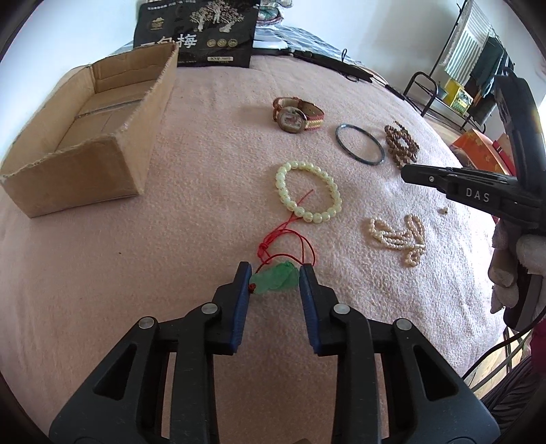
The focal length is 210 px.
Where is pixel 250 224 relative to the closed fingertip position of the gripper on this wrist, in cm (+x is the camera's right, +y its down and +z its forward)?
(-1.6, -2.8, 1.8)

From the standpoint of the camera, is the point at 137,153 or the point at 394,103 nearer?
the point at 137,153

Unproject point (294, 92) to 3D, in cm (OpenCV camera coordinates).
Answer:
(3.2, -18.8, 28.2)

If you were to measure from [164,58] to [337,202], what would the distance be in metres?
0.33

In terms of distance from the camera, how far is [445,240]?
0.608ft

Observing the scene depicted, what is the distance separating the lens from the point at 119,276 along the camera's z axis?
0.11 meters

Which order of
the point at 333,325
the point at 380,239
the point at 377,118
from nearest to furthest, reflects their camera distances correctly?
1. the point at 333,325
2. the point at 380,239
3. the point at 377,118

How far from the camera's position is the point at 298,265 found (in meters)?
0.14

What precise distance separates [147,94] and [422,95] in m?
2.60

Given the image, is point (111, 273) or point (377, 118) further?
point (377, 118)

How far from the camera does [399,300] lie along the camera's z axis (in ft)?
0.45

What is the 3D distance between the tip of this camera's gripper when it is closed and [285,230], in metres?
0.03

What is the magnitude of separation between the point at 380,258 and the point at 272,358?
11.3 cm

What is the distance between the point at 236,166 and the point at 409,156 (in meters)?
0.23

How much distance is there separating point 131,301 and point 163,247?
44mm

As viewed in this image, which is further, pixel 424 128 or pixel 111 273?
pixel 424 128

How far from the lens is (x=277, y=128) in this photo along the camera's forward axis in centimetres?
21.8

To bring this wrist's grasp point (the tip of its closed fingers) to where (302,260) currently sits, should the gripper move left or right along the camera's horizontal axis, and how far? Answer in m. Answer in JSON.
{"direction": "right", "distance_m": 0.020}

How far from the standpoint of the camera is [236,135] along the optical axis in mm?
198

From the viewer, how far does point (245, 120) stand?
21.5 centimetres

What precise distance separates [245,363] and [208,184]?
0.13 m

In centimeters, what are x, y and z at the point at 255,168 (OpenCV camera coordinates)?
(-1.6, -4.0, 17.7)

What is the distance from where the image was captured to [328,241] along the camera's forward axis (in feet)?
0.50

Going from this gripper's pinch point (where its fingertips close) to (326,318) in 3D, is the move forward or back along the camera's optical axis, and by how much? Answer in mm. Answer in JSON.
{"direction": "back", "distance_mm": 56}

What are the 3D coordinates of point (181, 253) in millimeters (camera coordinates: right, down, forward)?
(-61, 25, 128)

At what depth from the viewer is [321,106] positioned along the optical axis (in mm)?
270

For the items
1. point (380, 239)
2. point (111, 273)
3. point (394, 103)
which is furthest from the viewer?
point (394, 103)
